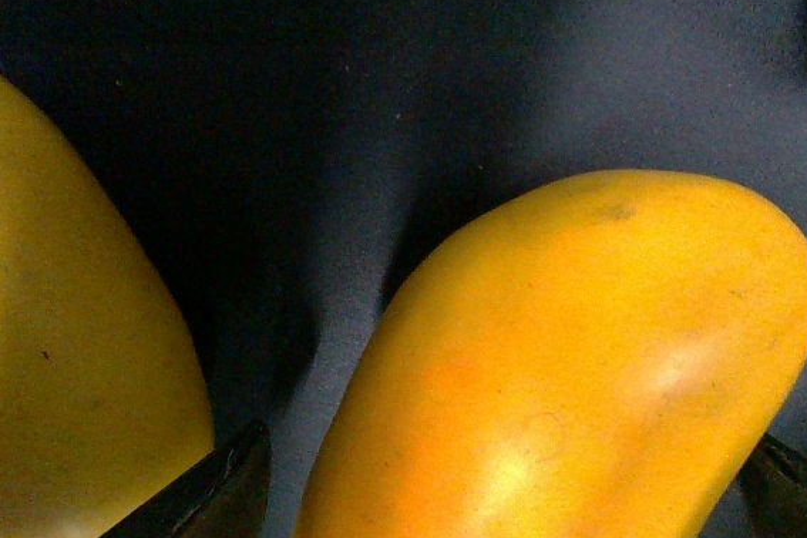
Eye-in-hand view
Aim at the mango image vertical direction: up
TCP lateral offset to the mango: right by 0.6 centimetres
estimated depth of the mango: 6.8 centimetres
